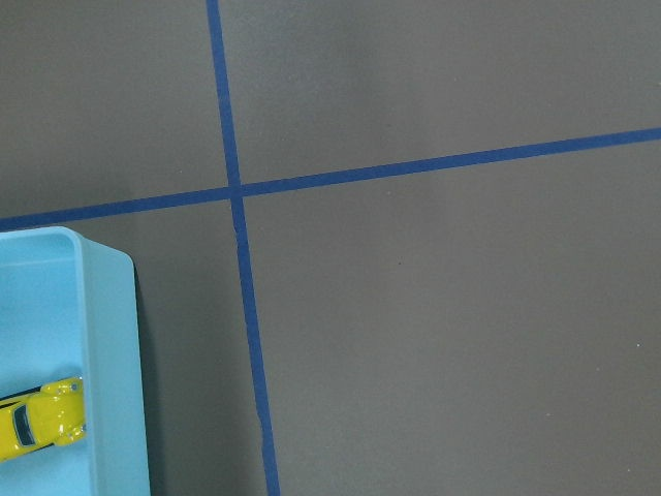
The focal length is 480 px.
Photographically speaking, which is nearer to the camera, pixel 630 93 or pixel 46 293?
pixel 46 293

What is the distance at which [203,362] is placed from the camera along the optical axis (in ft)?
1.26

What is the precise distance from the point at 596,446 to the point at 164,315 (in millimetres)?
366

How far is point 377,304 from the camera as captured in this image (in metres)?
0.39

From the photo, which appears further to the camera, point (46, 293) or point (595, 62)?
point (595, 62)

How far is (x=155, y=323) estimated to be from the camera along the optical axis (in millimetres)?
386

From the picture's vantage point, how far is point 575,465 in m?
0.38

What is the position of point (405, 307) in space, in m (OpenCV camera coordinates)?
(0.061, 0.050, 0.390)

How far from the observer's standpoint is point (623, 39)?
408mm

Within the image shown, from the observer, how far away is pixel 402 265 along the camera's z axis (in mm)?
392

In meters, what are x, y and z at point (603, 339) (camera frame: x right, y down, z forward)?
(0.224, 0.077, 0.391)

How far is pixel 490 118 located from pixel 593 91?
0.304 ft

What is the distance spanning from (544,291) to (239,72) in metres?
0.31

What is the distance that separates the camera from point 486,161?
0.40 m

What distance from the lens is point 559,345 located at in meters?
0.39

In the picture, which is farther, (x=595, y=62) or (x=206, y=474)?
(x=595, y=62)

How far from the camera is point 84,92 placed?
1.302ft

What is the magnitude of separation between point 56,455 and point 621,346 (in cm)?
46.2

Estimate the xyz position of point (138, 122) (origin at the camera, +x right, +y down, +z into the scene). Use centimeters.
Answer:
(-15.9, -10.3, 39.6)

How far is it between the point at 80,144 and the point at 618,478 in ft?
1.70

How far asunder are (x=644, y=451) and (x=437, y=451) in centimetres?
17.0
